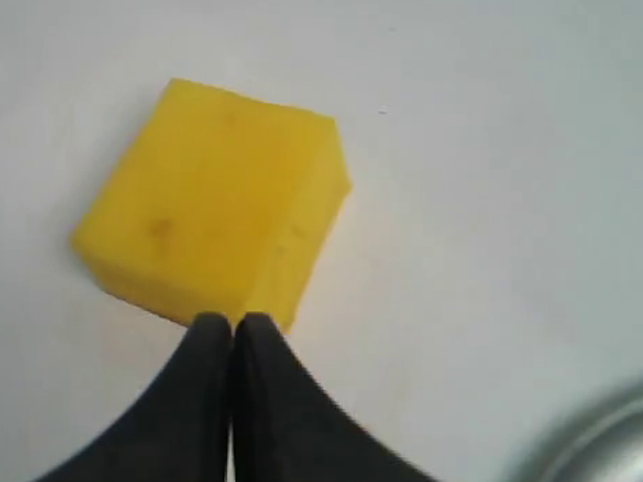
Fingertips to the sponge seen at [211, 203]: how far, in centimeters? 21.8 centimeters
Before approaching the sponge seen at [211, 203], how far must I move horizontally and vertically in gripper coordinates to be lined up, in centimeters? left by 0.5 centimeters, then down by 4.1 centimeters
